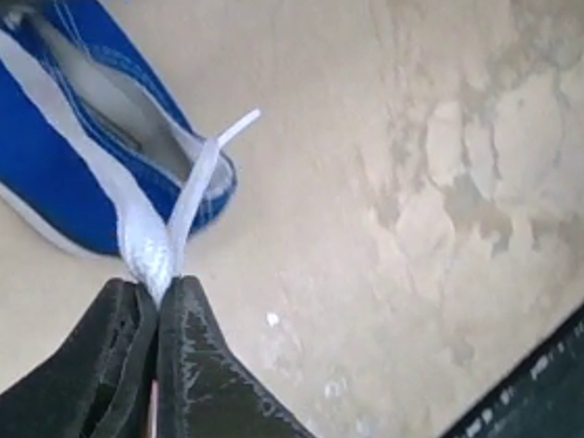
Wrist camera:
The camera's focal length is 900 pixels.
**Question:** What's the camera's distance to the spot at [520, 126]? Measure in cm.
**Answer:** It's 48.6 centimetres away.

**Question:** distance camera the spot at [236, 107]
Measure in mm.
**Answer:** Approximately 402 millimetres.

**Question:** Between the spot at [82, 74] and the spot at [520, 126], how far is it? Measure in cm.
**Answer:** I get 25.7 centimetres.

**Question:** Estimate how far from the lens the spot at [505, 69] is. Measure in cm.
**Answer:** Its depth is about 48.3 centimetres.

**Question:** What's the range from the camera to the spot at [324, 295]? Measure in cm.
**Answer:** About 41.9 centimetres.

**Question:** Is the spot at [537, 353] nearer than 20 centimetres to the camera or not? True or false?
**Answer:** false

